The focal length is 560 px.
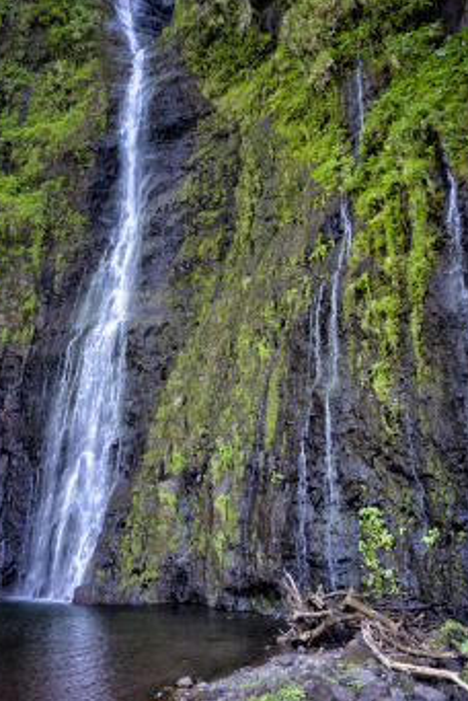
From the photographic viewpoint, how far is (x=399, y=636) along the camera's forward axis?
7.42 metres

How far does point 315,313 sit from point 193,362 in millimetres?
4033

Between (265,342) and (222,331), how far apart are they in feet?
5.64

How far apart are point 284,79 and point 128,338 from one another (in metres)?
8.56

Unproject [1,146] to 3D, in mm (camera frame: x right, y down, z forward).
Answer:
(-9182, -7996, 20424)

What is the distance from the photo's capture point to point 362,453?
10.1 metres

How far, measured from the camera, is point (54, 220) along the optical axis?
18665 mm

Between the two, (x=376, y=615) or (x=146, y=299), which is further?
(x=146, y=299)

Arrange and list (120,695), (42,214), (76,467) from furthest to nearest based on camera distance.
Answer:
(42,214)
(76,467)
(120,695)

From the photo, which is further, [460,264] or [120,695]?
[460,264]

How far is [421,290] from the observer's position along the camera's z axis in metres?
9.47

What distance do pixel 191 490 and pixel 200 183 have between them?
9.01m

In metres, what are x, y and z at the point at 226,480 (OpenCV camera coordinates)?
(-0.19, 2.51, 12.14)

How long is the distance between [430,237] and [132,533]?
9.06 meters

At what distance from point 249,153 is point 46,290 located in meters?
7.87

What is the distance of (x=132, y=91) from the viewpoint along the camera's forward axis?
20195mm

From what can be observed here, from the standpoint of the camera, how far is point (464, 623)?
309 inches

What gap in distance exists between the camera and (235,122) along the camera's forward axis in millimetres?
16526

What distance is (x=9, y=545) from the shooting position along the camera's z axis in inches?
618

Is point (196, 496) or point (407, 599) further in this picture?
point (196, 496)

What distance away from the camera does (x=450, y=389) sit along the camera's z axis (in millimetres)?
8938

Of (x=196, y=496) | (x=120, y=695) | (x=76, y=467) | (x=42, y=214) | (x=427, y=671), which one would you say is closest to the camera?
(x=427, y=671)

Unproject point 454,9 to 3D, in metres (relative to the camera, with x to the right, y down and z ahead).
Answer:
(4.68, -7.19, 11.21)
